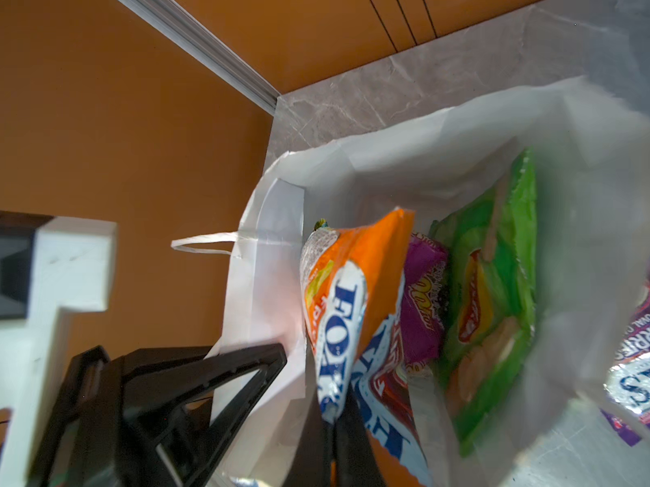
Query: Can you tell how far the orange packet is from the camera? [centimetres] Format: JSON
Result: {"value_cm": 7.4}
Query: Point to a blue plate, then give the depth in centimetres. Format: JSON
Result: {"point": null, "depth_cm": null}
